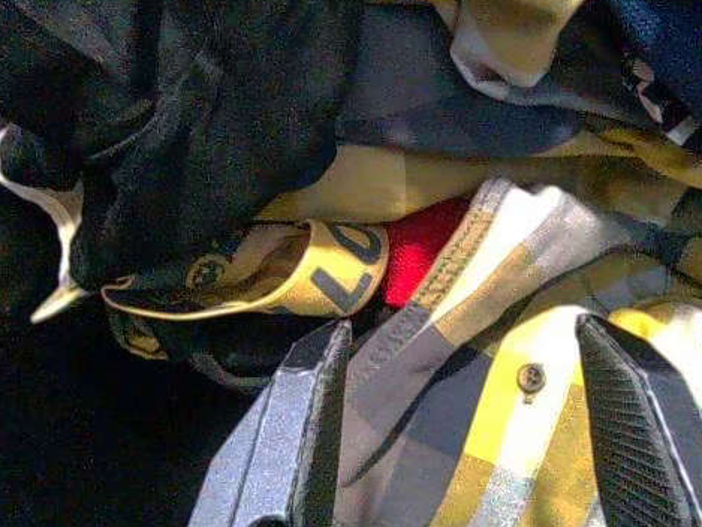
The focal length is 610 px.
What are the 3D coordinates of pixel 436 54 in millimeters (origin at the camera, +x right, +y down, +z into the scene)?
(24, -59, 170)

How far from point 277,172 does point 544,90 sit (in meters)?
0.080

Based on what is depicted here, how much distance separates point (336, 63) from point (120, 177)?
0.200 feet

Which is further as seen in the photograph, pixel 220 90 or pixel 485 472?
pixel 485 472

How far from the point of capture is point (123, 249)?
176 mm

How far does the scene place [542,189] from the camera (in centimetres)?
18.6

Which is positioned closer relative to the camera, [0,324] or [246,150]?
[246,150]

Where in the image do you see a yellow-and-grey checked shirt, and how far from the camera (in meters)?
(502,461), 0.182 meters

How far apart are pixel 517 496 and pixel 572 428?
0.086 feet

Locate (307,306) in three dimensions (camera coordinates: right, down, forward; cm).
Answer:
(-1.3, 1.3, 19.1)

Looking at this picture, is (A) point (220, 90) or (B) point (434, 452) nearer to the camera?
(A) point (220, 90)

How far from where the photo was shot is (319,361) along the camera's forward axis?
3.70 inches

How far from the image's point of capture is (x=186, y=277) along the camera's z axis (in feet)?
0.653

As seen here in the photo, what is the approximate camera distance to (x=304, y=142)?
0.519 ft

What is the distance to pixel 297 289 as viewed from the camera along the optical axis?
0.186 meters

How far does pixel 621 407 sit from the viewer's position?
0.089m

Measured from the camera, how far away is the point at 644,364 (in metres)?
0.087

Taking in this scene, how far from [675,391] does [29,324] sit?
29.1cm
